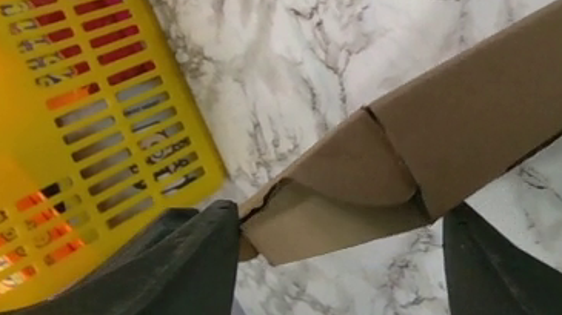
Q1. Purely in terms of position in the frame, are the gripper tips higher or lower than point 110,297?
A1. The gripper tips are higher in the frame.

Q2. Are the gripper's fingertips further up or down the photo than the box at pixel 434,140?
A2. In the photo, the gripper's fingertips appear further down.

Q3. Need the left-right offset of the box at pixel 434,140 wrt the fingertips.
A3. 2.0 centimeters to the right, more or less.

